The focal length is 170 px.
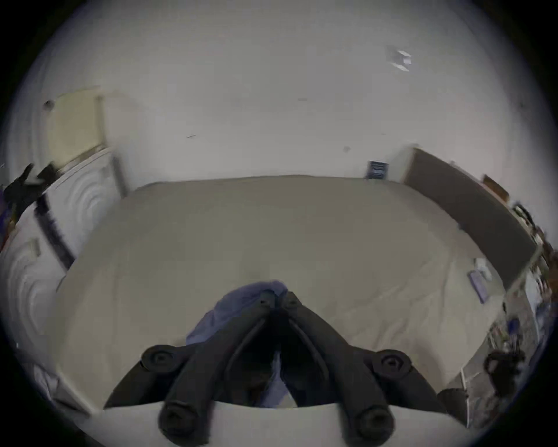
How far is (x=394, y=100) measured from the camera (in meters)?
0.727

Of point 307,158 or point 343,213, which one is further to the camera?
point 307,158

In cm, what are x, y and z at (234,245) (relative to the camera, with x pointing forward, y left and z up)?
(48.3, 13.5, -6.5)

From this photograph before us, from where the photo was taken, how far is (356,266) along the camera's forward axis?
0.432 meters

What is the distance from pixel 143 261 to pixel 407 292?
0.795 meters

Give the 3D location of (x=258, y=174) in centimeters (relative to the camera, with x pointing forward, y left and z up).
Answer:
(98.9, 13.1, 30.9)

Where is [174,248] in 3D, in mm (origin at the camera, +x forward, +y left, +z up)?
(452, 333, -77)

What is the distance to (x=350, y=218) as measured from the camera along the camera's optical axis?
0.627 metres

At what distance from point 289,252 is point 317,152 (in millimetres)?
745

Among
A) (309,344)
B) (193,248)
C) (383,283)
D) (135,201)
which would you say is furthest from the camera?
(135,201)

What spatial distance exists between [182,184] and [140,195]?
0.283m

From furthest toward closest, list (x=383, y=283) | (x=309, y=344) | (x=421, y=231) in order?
1. (x=421, y=231)
2. (x=383, y=283)
3. (x=309, y=344)

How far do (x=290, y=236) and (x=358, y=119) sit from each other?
889mm

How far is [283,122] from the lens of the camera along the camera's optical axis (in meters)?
0.819

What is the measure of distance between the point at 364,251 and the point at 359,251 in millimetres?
16

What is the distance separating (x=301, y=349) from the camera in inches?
2.80

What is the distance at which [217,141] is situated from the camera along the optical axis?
0.836m

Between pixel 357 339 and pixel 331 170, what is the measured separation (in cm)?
98.8

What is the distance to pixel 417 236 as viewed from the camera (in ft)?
1.778

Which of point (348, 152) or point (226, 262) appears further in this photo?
point (348, 152)

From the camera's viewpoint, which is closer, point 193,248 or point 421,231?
point 193,248

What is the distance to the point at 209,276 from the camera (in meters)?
0.386

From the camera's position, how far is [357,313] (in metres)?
0.320
